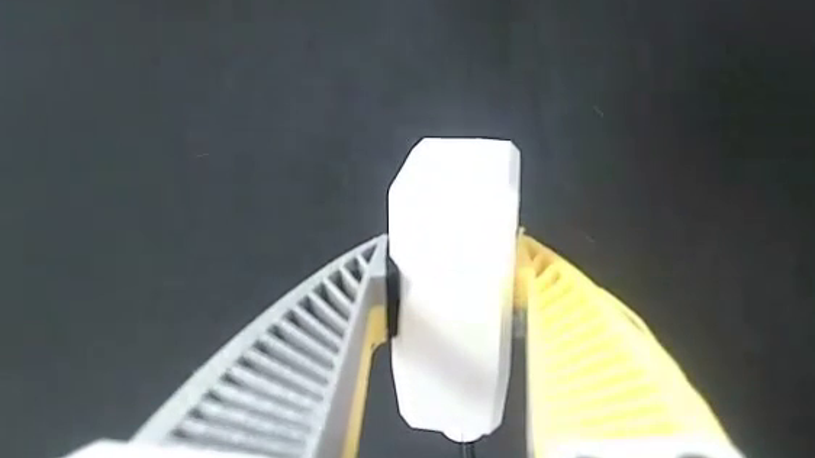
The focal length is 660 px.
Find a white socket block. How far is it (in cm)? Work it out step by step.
Position in the image: (453, 203)
Edge pixels: (401, 288), (511, 291)
Size in the image = √((511 − 401)² + (291 − 288)²) = 110 px
Real size ≈ 2.1 cm
Depth = focal length × real size ÷ size in the image = 660 × 2.1 ÷ 110 = 12.6 cm
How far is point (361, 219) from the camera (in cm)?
27.6
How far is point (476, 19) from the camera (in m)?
0.270
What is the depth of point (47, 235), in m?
0.334
